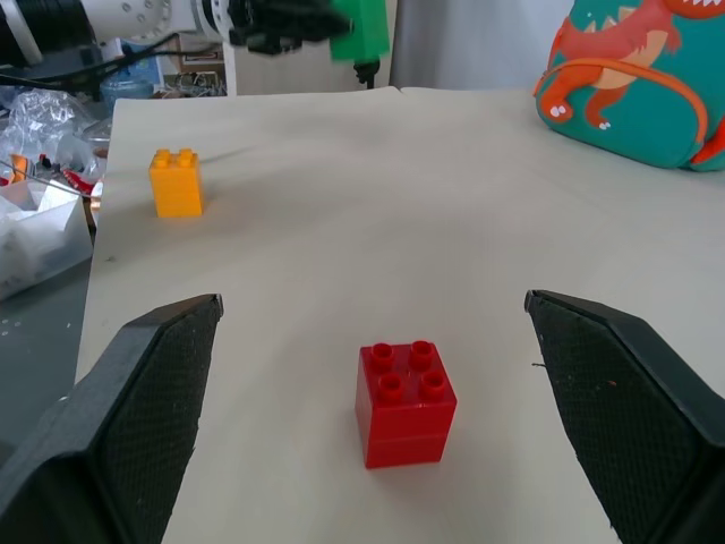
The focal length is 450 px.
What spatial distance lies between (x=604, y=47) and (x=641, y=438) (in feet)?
1.872

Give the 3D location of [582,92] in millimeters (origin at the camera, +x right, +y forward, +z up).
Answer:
(268, 516, 211)

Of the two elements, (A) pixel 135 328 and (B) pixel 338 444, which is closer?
(A) pixel 135 328

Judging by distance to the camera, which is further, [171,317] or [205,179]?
[205,179]

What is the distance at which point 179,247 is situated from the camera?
0.312 m

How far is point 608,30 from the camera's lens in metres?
0.495

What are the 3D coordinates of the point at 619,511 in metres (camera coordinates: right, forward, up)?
(0.042, 0.069, -0.038)

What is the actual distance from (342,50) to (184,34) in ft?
0.429

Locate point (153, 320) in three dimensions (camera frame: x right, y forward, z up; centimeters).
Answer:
(-3.6, 7.9, -0.9)

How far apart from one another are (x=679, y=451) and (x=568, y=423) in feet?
0.089

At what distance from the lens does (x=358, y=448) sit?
19.0 cm

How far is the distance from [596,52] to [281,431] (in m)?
0.545

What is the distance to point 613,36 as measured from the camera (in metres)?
0.491

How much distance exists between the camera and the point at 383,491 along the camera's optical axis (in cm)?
17.5

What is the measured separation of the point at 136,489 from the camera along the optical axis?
62 mm

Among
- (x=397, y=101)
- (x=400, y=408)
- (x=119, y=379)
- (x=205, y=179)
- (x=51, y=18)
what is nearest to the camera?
(x=119, y=379)

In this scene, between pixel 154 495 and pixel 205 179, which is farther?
pixel 205 179

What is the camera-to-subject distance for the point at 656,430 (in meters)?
0.062

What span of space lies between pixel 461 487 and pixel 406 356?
5.8 centimetres

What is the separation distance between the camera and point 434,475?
0.180 m

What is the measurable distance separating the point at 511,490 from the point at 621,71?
491mm

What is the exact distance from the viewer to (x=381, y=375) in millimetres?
160

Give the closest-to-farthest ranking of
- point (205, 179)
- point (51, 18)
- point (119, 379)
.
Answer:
point (119, 379)
point (51, 18)
point (205, 179)
